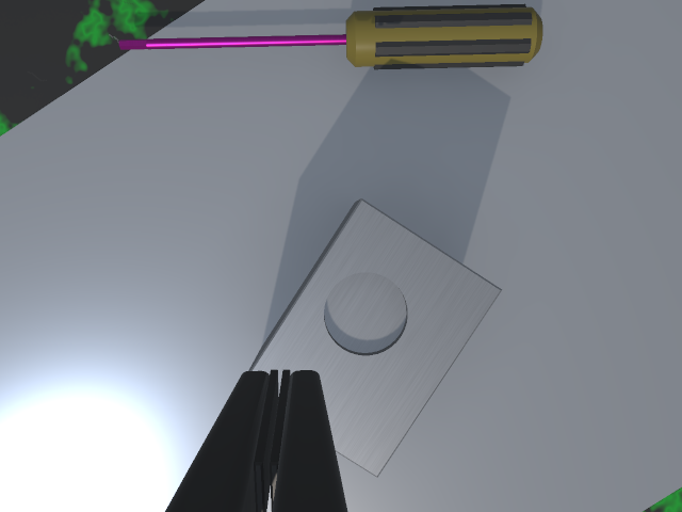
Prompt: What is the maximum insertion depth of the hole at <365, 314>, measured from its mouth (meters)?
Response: 0.004 metres.

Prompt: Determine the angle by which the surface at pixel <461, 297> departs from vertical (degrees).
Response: 90°.

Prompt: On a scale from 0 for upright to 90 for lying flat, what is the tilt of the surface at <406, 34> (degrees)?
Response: 82°.

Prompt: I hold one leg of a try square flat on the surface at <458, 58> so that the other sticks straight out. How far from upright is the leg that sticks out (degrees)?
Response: 69°.

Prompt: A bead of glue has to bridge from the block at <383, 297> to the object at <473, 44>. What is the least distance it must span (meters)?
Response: 0.049 metres.

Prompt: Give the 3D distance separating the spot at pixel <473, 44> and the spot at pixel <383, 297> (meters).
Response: 0.099 metres.

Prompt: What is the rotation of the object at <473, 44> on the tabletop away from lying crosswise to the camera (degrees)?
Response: 1°.

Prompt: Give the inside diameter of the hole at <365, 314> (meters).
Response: 0.025 metres.

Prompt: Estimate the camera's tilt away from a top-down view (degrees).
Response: 4°.

